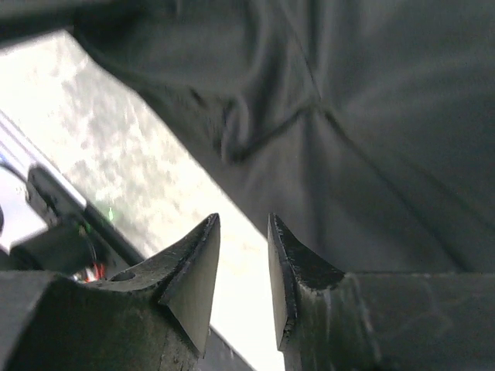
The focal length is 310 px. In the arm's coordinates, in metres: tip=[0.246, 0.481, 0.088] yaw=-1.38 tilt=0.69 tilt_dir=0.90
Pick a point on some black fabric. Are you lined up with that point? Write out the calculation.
Black fabric: pixel (337, 115)
Spot straight below the gripper: (294, 179)
Error right in the image ~ 0.025 m
Error up in the image ~ 0.044 m
Image right, in the arm's axes = (cos(yaw), sin(yaw)) = (cos(-1.38), sin(-1.38)) = (0.190, -0.982)
Image up, in the arm's axes = (-sin(yaw), cos(yaw)) = (0.982, 0.190)
Move = error right * image right + error up * image up = 0.025 * (0.190, -0.982) + 0.044 * (0.982, 0.190) = (0.048, -0.016) m
Goal = tip + move = (0.246, 0.481) + (0.048, -0.016) = (0.294, 0.465) m
Length of the move = sqrt(0.048**2 + (-0.016)**2) = 0.051 m
Lined up (within 0.02 m)? 0.051 >= 0.02, so no
